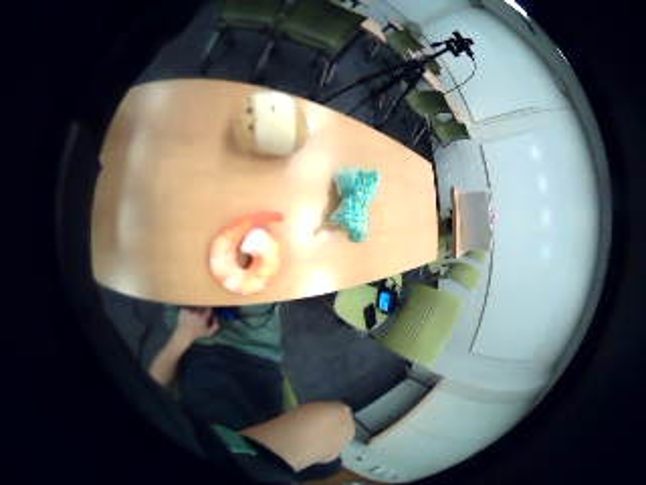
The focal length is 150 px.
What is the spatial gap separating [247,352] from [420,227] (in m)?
0.72

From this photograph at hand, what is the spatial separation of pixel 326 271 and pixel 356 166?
271mm

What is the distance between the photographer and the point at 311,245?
310 millimetres

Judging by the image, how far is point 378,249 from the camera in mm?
413

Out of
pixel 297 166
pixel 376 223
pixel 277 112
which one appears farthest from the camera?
pixel 376 223

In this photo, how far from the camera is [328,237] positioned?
32.9cm

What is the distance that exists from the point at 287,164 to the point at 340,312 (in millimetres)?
727

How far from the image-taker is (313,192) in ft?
1.02

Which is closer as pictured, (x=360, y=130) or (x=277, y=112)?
(x=277, y=112)

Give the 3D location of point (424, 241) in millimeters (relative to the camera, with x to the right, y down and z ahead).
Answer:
(402, 33, 566)

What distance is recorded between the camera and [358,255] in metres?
0.38

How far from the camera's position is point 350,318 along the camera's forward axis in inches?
30.33

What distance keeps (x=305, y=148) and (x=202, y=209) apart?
23.3 cm

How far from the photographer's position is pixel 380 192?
0.42m

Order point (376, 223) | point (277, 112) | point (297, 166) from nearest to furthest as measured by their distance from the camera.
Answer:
1. point (277, 112)
2. point (297, 166)
3. point (376, 223)

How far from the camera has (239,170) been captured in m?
0.23

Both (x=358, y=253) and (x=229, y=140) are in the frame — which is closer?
(x=229, y=140)

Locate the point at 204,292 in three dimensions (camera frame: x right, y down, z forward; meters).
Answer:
(-0.212, 0.101, 0.205)

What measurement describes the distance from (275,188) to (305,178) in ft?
0.22

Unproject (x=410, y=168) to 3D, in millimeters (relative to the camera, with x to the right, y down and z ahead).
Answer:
(317, -249, 512)

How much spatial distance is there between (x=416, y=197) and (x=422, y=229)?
0.13 metres

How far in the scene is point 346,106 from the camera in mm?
1358

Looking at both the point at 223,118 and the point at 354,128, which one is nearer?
the point at 223,118
